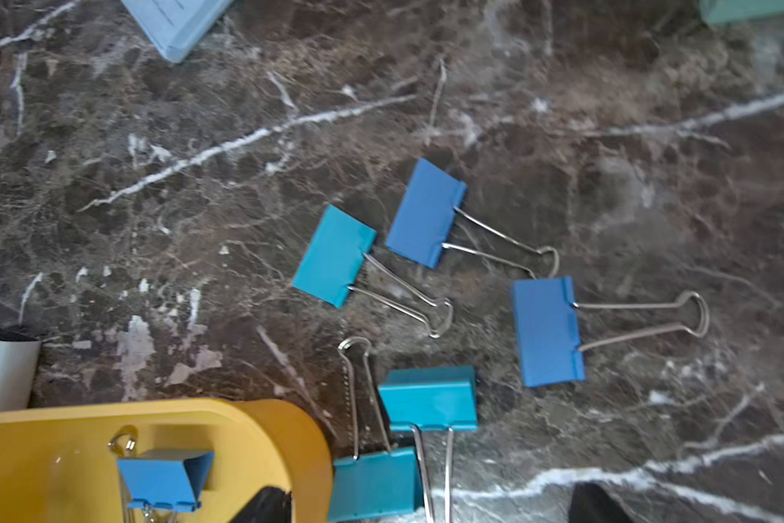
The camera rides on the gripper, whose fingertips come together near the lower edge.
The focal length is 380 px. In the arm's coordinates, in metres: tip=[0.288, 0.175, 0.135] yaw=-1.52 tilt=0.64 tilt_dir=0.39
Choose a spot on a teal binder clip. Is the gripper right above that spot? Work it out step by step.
Teal binder clip: at (342, 240)
Spot straight below the gripper: (477, 421)
Gap right in the picture ≈ -0.079 m
Gap up in the picture ≈ 0.097 m
Picture right, in the arm's axes = (cos(yaw), sin(yaw)) = (cos(-1.52), sin(-1.52)) = (0.051, -0.999)
Picture up, in the arm's axes = (-sin(yaw), cos(yaw)) = (0.999, 0.051)
Move = gap right × picture right + gap up × picture up = -0.079 × (0.051, -0.999) + 0.097 × (0.999, 0.051) = (0.093, 0.084) m
Target = tip + move = (0.288, 0.175) + (0.093, 0.084) = (0.381, 0.259) m
Distance to move = √(0.093² + 0.084²) = 0.125 m
Lined up (within 0.02 m)? 0.125 ≥ 0.02, so no
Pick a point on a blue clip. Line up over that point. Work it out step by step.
Blue clip: at (165, 476)
Spot straight below the gripper: (477, 421)
Gap right in the picture ≈ -0.189 m
Gap up in the picture ≈ -0.036 m
Picture right, in the arm's axes = (cos(yaw), sin(yaw)) = (cos(-1.52), sin(-1.52)) = (0.051, -0.999)
Picture up, in the arm's axes = (-sin(yaw), cos(yaw)) = (0.999, 0.051)
Move = gap right × picture right + gap up × picture up = -0.189 × (0.051, -0.999) + (-0.036) × (0.999, 0.051) = (-0.046, 0.187) m
Target = tip + move = (0.288, 0.175) + (-0.046, 0.187) = (0.242, 0.362) m
Distance to move = √((-0.046)² + 0.187²) = 0.193 m
Lined up already (within 0.02 m)? 0.193 ≥ 0.02, so no
